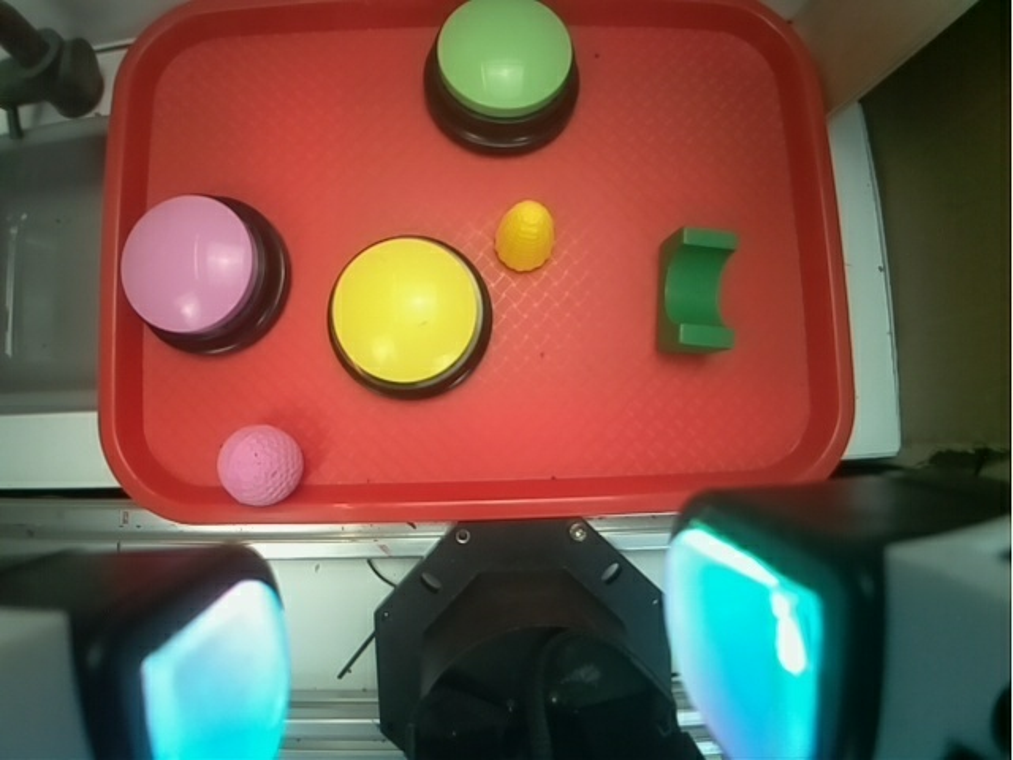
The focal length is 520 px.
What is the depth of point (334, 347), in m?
0.28
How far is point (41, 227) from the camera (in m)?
0.31
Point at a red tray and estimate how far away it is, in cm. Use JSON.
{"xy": [477, 493], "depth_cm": 28.4}
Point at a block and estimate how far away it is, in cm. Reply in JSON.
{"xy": [697, 288], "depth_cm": 28.5}
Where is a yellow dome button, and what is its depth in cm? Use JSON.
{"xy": [409, 311], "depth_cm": 25.9}
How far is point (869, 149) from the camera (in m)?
0.31
